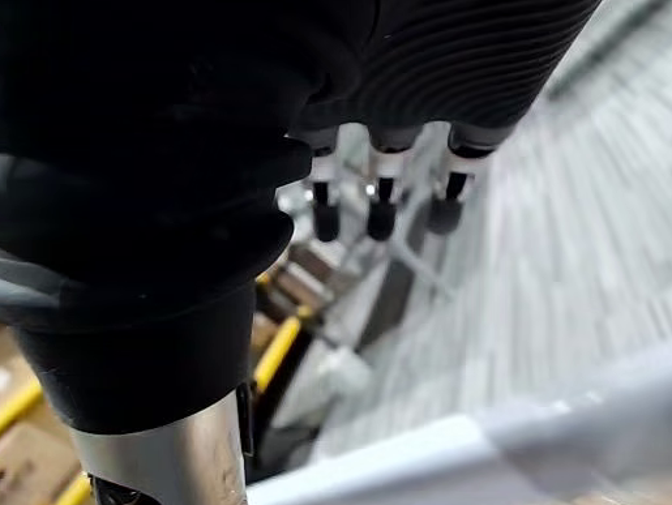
depth of point column 476, row 482
[A] 507 millimetres
[B] 140 millimetres
[C] 267 millimetres
[D] 74 millimetres
[B]
Judge whether point column 202, row 474 lies more than 46 millimetres away from the camera.
[A] Yes
[B] No
[A]
From this vantage point, how far off is point column 462, row 165?
[A] 127 millimetres
[B] 342 millimetres
[C] 560 millimetres
[D] 209 millimetres
[A]
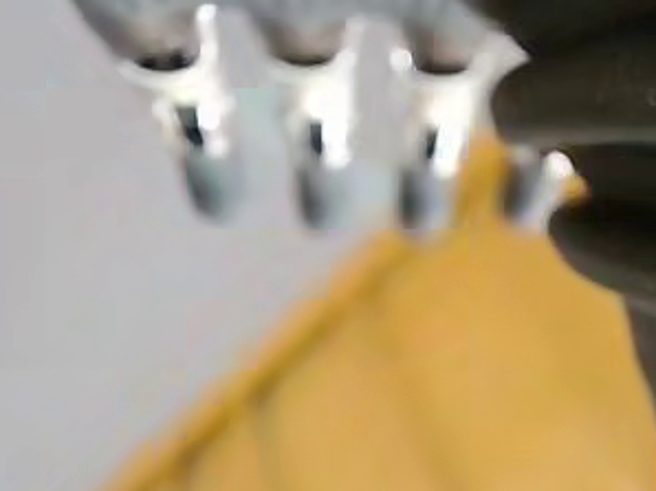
depth of point column 597, row 56
[A] 129 millimetres
[B] 62 millimetres
[C] 14 millimetres
[D] 30 millimetres
[B]
Judge whether point column 595, row 186 lies more than 100 millimetres away from the camera.
[A] No
[B] Yes
[A]
From this vantage point, how far off is point column 102, row 18?
[A] 54 millimetres
[B] 231 millimetres
[C] 112 millimetres
[C]
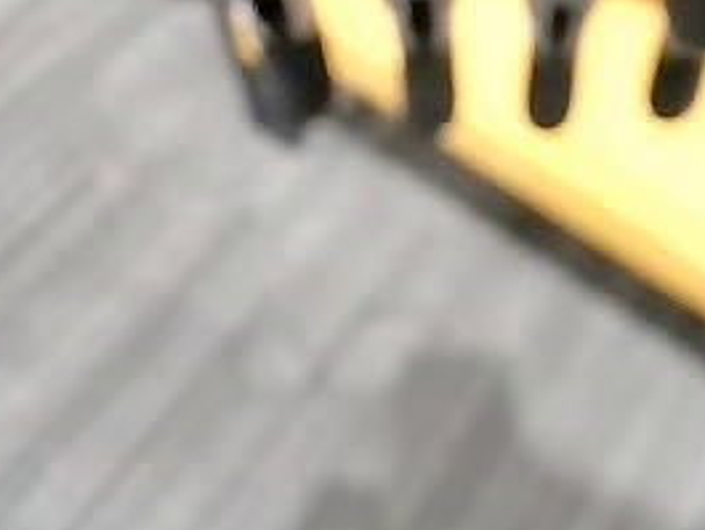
depth of point column 424, row 91
[A] 177 millimetres
[B] 1344 millimetres
[C] 684 millimetres
[D] 348 millimetres
[A]
Judge whether point column 211, row 62 lies more than 2000 millimetres away from the camera.
[A] No
[B] Yes
[A]
From this vantage point, how far off is point column 336, row 518?
[A] 183 millimetres
[B] 553 millimetres
[C] 318 millimetres
[D] 960 millimetres
[B]
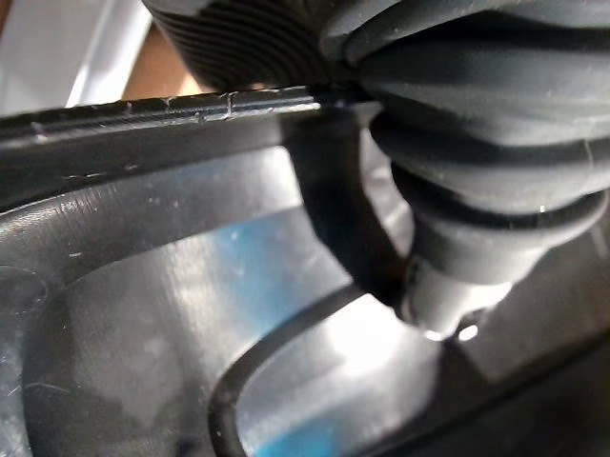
depth of point column 376, row 17
[A] 12 millimetres
[B] 54 millimetres
[C] 26 millimetres
[B]
Judge whether point column 228, row 122 lies more than 40 millimetres away from the camera.
[A] Yes
[B] No
[A]
From this vantage point, how far off is point column 295, row 96?
[A] 30 millimetres
[B] 89 millimetres
[C] 43 millimetres
[D] 62 millimetres
[D]
